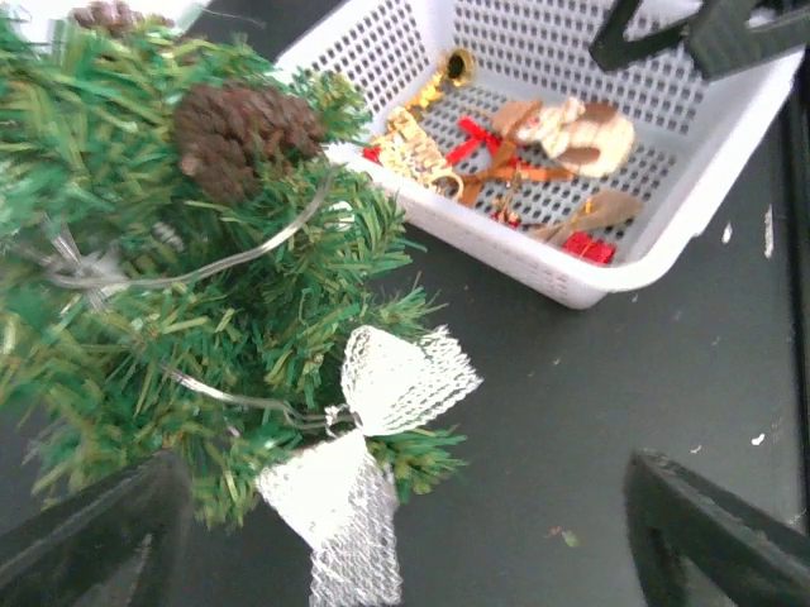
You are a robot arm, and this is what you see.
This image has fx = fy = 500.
What does the pine cone at [232, 127] measure lengthwise?
4.5cm.

To pick up the pine cone at [232, 127], how wide is it across?
3.2cm.

Find the distance between the basket at [701, 129] and the camera.
40.6cm.

